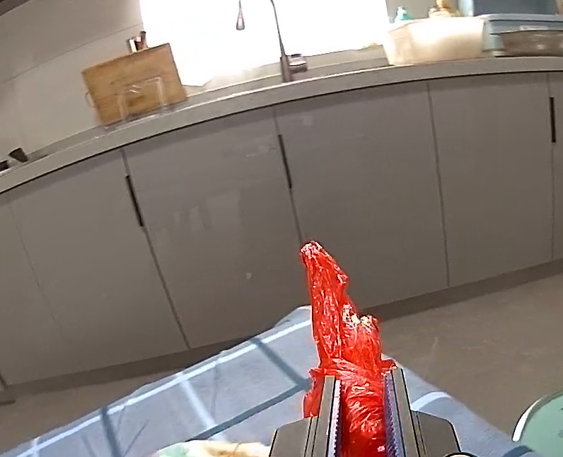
* **depth to point <351, 112>:** 113 cm
* **estimated 3D distance, point <13, 52> to point <432, 153>:** 174 cm
* **point <421, 139> camera depth:** 116 cm
* **viewer distance to point <432, 153>:** 117 cm
* **lens-to-point <83, 98> distance:** 161 cm
